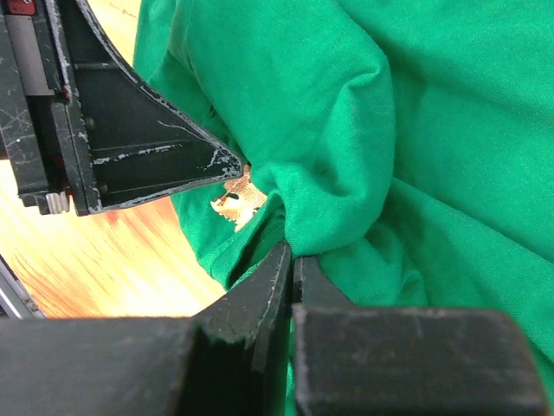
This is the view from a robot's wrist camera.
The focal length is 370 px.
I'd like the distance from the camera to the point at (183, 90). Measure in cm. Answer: That's 24.6 cm.
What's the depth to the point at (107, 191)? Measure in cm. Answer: I'd say 18.1 cm.
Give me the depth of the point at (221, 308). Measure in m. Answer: Roughly 0.084 m from the viewpoint.
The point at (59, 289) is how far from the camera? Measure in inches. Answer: Around 12.8 in.
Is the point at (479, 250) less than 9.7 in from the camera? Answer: yes
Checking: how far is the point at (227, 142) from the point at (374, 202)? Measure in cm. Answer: It's about 11.6 cm.
